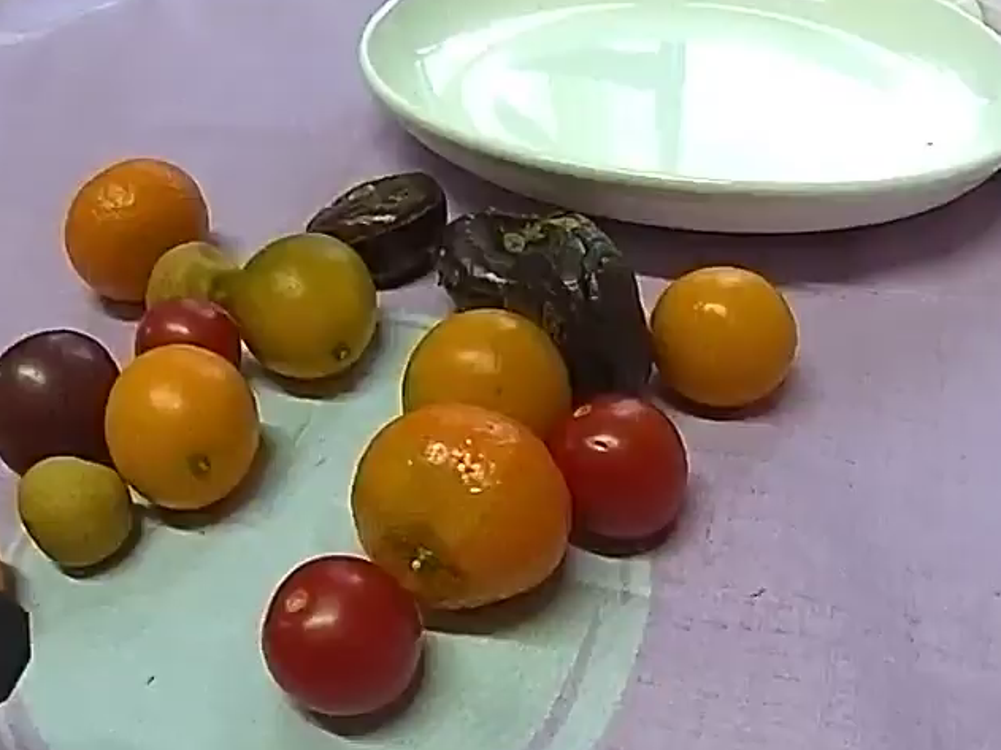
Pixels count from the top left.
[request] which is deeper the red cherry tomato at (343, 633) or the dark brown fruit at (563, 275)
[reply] The more distant is the dark brown fruit.
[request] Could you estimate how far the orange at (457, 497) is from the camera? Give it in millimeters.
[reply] Roughly 178 millimeters from the viewpoint.
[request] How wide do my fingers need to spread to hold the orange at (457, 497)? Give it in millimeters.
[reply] Roughly 41 millimeters.
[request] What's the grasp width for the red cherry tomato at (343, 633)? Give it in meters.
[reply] roughly 0.029 meters
